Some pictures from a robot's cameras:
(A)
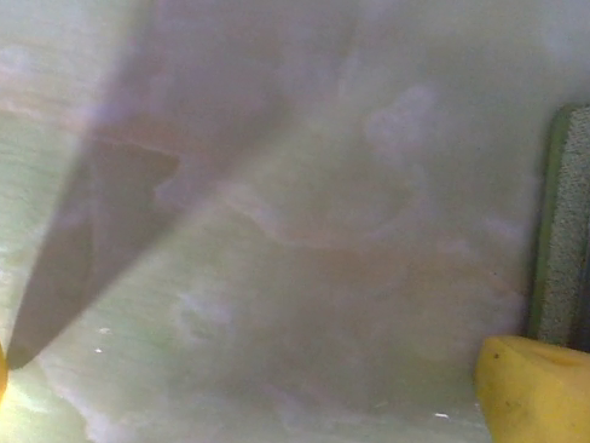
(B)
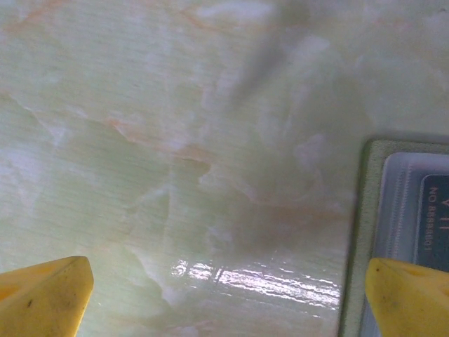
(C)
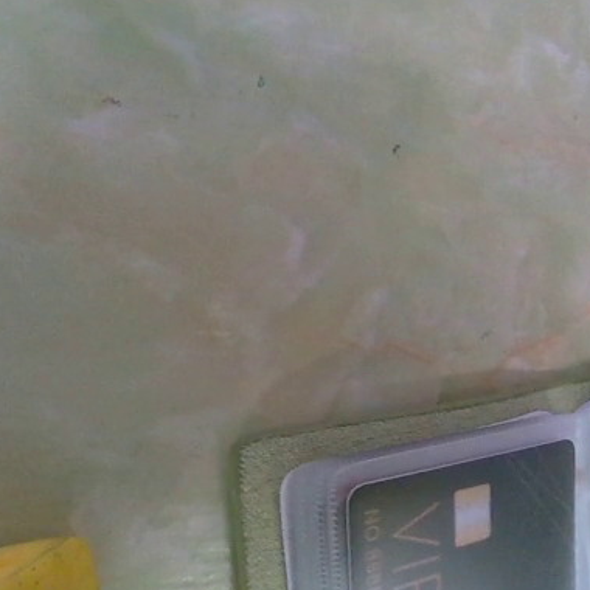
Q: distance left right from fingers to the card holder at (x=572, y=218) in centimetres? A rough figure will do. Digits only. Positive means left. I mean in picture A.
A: -6
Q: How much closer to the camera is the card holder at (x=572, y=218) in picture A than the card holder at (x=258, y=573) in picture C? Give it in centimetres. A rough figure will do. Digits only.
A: 2
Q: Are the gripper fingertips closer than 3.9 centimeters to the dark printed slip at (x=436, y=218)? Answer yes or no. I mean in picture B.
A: no
